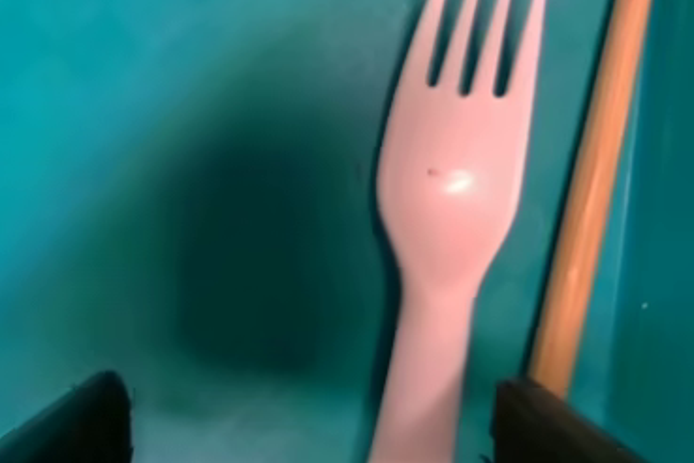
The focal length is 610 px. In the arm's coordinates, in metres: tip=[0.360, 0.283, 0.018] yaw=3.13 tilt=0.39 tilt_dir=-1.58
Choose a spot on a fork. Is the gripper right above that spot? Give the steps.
Fork: pixel (456, 185)
Going straight down, the gripper lands at: (310, 363)
Offset right in the image ~ 0.026 m
Offset up in the image ~ 0.034 m
Image right, in the arm's axes = (cos(yaw), sin(yaw)) = (cos(3.13), sin(3.13)) = (-1.000, 0.012)
Image up, in the arm's axes = (-sin(yaw), cos(yaw)) = (-0.012, -1.000)
Move = offset right * image right + offset up * image up = 0.026 * (-1.000, 0.012) + 0.034 * (-0.012, -1.000) = (-0.026, -0.034) m
New position = tip + move = (0.360, 0.283) + (-0.026, -0.034) = (0.334, 0.249) m
Length of the move = sqrt((-0.026)**2 + (-0.034)**2) = 0.043 m
Lined up (within 0.02 m)? 0.043 >= 0.02, so no
